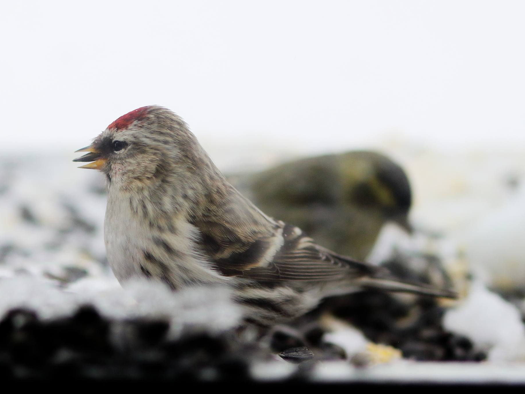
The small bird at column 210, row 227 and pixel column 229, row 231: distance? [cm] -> 0.8 centimetres
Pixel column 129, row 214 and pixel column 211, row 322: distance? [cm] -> 5.2 centimetres
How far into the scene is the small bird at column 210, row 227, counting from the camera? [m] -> 0.256 metres
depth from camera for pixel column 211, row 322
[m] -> 0.217 metres
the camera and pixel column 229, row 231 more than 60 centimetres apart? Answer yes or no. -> no
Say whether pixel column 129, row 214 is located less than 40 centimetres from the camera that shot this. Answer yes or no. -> yes
